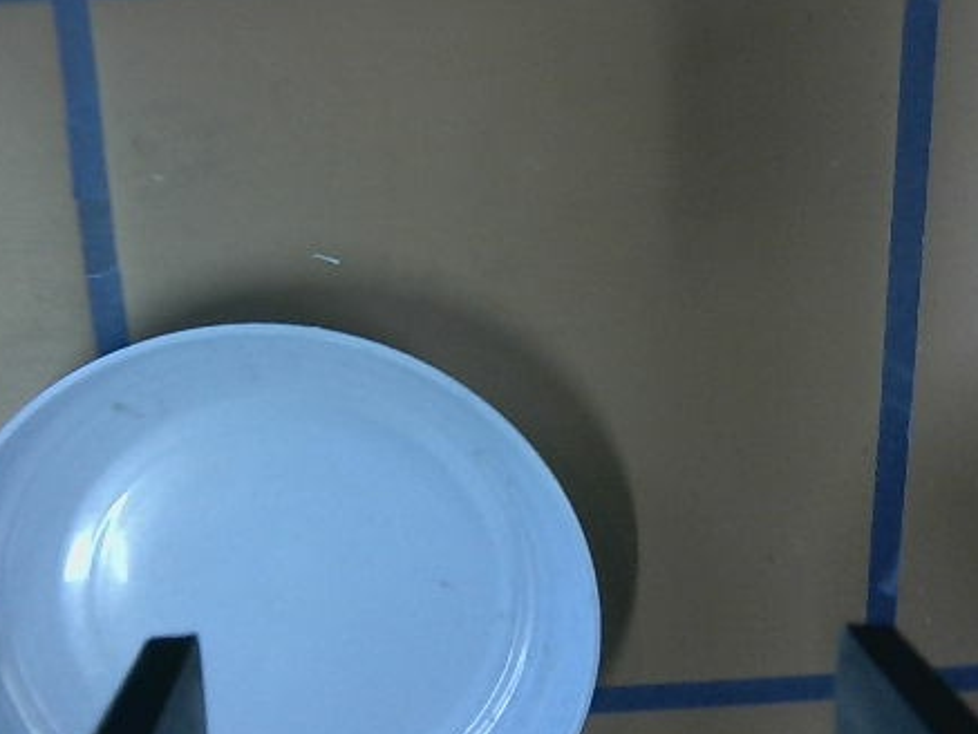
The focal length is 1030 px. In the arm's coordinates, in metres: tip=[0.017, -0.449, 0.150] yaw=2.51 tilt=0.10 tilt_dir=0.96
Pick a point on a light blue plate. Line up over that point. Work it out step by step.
Light blue plate: at (294, 495)
Where the gripper would land: (479, 393)
Gap right in the picture ≈ -0.057 m
Gap up in the picture ≈ -0.039 m
Picture right, in the arm's axes = (cos(yaw), sin(yaw)) = (cos(2.51), sin(2.51)) = (-0.807, 0.590)
Picture up, in the arm's axes = (-sin(yaw), cos(yaw)) = (-0.590, -0.807)
Move = gap right * picture right + gap up * picture up = -0.057 * (-0.807, 0.590) + (-0.039) * (-0.590, -0.807) = (0.069, -0.002) m
Goal = tip + move = (0.017, -0.449) + (0.069, -0.002) = (0.086, -0.451) m
Distance to move = sqrt(0.069^2 + (-0.002)^2) = 0.069 m
Lined up before moving (within 0.02 m)? 0.069 >= 0.02, so no
